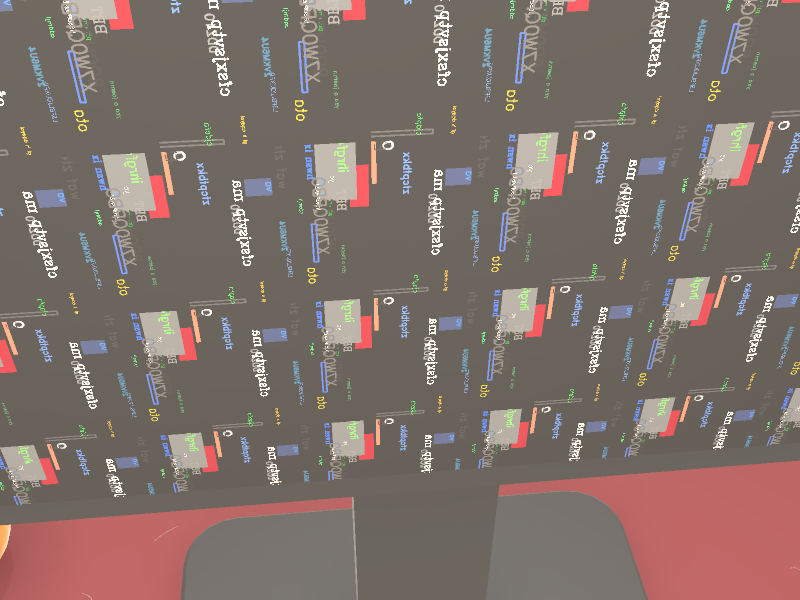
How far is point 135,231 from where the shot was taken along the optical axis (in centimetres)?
24.9

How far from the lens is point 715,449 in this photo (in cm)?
33.7

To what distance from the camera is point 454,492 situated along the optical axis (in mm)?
353

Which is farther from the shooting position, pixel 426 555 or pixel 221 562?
pixel 221 562

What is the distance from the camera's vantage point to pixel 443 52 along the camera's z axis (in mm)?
224

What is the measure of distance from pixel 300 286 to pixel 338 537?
0.235m

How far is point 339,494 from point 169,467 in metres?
0.060

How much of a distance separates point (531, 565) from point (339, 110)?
29.6 centimetres

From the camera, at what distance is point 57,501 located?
318 mm

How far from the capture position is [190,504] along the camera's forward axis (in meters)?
0.327

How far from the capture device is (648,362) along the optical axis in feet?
0.994

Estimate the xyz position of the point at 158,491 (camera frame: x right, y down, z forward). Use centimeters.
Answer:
(-8.2, 6.5, 32.0)

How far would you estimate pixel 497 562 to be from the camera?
457mm

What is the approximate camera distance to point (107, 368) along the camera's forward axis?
0.280 metres

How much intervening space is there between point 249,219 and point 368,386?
7.4cm

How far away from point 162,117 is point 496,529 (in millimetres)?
310

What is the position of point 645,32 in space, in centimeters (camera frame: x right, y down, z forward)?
(5.9, -6.5, 22.6)

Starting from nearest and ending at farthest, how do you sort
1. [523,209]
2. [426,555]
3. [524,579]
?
[523,209]
[426,555]
[524,579]

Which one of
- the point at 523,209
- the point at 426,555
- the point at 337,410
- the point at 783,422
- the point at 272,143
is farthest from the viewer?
the point at 426,555

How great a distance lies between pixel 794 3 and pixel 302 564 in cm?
33.6

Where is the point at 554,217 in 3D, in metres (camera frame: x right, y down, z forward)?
(0.043, -0.023, 0.260)

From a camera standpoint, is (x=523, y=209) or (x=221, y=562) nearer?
(x=523, y=209)
